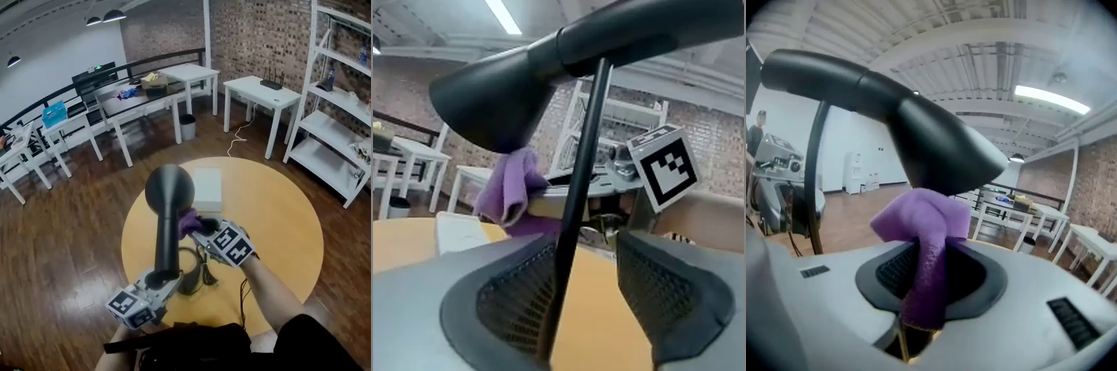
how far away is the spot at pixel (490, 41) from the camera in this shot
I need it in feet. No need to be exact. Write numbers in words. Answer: Eight feet.
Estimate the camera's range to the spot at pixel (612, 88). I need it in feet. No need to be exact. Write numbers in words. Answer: Eight feet.
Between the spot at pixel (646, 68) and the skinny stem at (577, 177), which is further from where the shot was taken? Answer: The spot at pixel (646, 68).
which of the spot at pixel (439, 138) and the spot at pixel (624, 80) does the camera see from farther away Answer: The spot at pixel (439, 138).
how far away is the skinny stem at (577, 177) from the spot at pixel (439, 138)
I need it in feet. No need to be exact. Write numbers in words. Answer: Eleven feet.
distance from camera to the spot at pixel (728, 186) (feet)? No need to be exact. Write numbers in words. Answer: Six feet.
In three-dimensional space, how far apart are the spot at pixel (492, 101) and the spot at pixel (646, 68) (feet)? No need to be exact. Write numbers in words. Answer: Eight feet.
